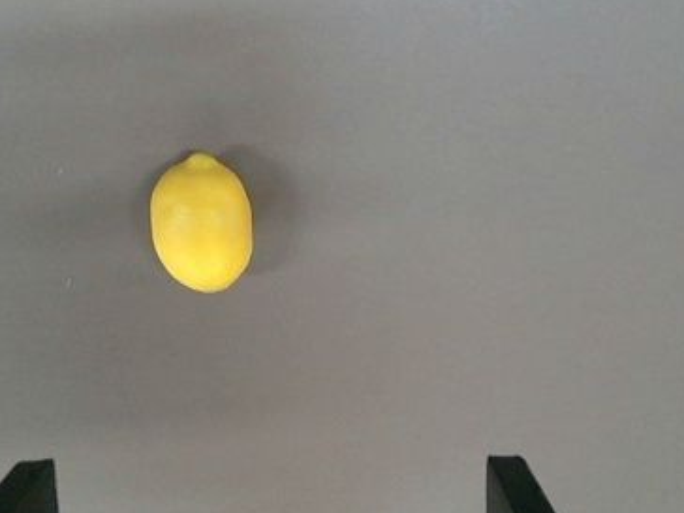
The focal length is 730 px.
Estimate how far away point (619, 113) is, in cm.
48.5
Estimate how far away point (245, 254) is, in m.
0.470
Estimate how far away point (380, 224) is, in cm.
50.9
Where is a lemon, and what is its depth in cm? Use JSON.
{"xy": [200, 213], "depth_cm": 44.8}
